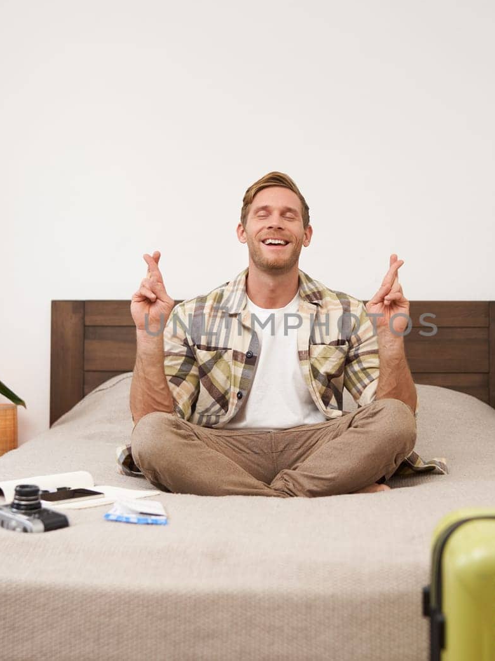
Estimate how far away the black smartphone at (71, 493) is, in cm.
151.0
